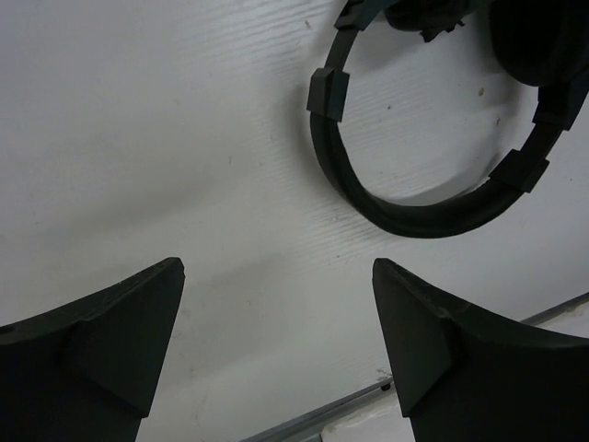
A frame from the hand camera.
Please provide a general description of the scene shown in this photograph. A pair of black over-ear headphones lies on a pale surface, partly cut off by the upper right of the frame. Two dark gripper fingers extend into view from the lower left and lower right. The lighting is dim, and an edge of the surface runs diagonally across the lower right.
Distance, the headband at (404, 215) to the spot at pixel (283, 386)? 16.8 cm.
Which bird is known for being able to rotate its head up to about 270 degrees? The owl is known for this ability.
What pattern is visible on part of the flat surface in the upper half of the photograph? Fine, closely spaced parallel lines are visible there.
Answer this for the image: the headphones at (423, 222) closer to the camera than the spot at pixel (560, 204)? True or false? True.
